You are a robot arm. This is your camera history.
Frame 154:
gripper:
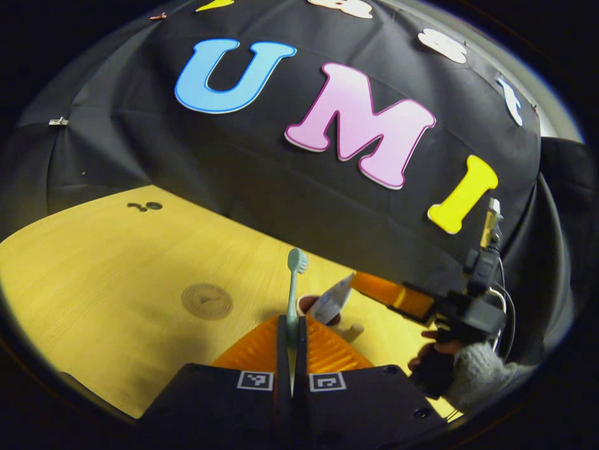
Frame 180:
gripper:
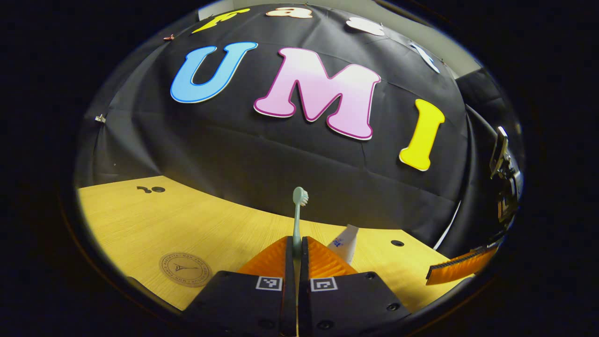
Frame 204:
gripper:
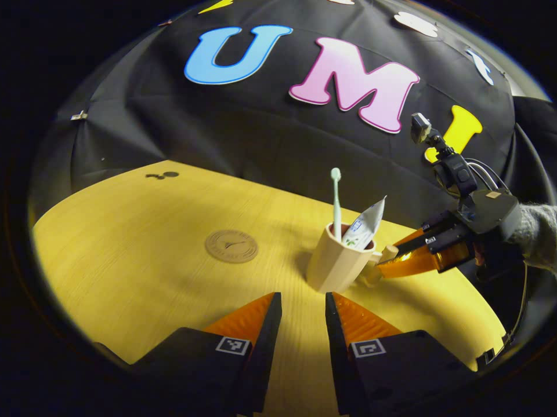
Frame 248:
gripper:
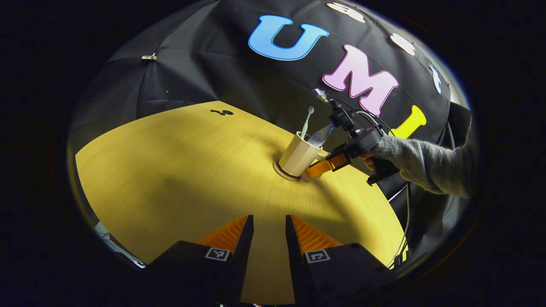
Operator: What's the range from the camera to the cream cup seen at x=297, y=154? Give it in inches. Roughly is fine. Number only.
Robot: 12
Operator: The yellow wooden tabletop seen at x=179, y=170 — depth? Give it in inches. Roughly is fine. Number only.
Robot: 8
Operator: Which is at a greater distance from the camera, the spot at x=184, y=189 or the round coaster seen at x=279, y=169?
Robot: round coaster seen at x=279, y=169
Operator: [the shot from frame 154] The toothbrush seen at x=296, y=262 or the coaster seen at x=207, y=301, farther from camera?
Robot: coaster
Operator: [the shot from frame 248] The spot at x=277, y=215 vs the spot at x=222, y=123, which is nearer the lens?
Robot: spot at x=277, y=215
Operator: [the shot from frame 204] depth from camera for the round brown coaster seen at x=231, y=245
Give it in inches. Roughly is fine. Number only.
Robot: 12
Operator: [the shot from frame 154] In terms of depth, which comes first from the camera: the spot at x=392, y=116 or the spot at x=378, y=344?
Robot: spot at x=378, y=344
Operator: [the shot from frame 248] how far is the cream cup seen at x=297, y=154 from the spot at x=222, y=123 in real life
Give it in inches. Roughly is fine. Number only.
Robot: 12
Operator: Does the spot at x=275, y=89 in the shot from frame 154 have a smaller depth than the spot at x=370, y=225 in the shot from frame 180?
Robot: Yep.
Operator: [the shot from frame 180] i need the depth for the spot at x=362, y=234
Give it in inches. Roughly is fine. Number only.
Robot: 17
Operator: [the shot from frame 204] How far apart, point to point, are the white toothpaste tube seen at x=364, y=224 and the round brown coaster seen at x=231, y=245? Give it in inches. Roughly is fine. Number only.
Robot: 9
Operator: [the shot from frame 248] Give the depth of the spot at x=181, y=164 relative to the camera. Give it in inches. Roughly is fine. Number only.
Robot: 9
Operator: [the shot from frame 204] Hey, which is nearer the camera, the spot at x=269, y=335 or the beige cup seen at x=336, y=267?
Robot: spot at x=269, y=335
